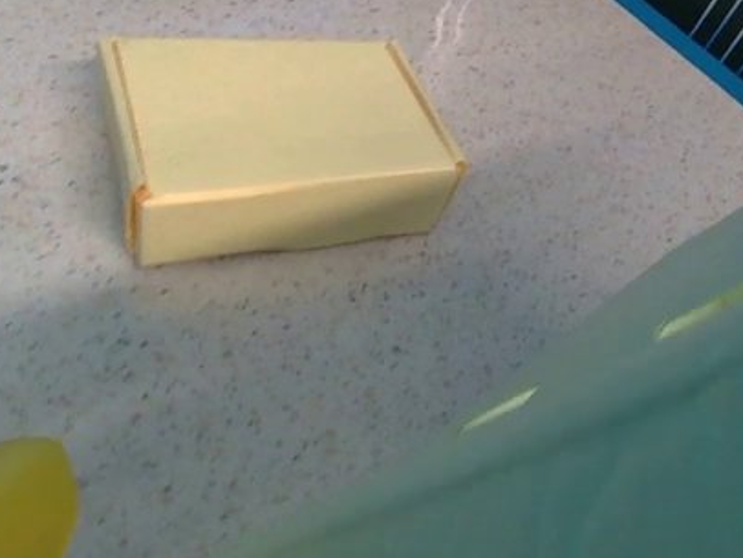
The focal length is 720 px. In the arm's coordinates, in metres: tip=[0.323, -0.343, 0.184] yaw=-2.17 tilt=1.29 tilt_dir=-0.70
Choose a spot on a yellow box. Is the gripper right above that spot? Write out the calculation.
Yellow box: at (275, 139)
Spot straight below the gripper: below the picture
Gap right in the picture: about -0.031 m
Gap up in the picture: about 0.208 m
Picture right, in the arm's axes = (cos(yaw), sin(yaw)) = (cos(-2.17), sin(-2.17)) = (-0.564, -0.826)
Picture up, in the arm's axes = (-sin(yaw), cos(yaw)) = (0.826, -0.564)
Move = gap right * picture right + gap up * picture up = -0.031 * (-0.564, -0.826) + 0.208 * (0.826, -0.564) = (0.189, -0.092) m
New position = tip + move = (0.323, -0.343) + (0.189, -0.092) = (0.512, -0.435) m
Length of the move = sqrt(0.189^2 + (-0.092)^2) = 0.210 m
Lined up (within 0.02 m)? 0.210 >= 0.02, so no
